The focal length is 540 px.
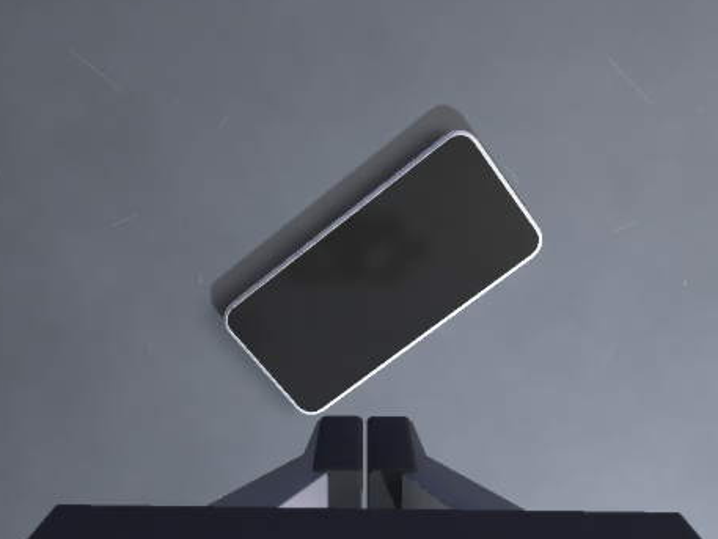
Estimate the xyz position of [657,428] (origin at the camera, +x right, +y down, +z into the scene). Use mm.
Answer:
(154, 82, 276)

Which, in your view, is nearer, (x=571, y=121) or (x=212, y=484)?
(x=571, y=121)

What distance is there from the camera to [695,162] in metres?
0.248

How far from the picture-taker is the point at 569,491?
0.927 feet

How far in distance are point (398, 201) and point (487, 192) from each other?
40 millimetres

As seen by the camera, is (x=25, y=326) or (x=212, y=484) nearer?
(x=25, y=326)

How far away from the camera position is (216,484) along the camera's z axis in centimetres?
27.5

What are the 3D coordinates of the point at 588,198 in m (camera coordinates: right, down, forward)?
(0.106, -0.033, 0.250)

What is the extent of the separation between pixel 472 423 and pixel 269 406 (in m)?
0.103

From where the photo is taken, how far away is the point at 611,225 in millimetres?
253

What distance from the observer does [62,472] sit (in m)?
0.271

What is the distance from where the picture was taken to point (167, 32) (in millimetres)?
229

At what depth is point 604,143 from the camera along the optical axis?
0.802 feet

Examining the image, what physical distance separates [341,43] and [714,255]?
20.0cm

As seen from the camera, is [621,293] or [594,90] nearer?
[594,90]

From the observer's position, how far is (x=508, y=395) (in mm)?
270

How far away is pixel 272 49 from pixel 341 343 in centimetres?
13.4
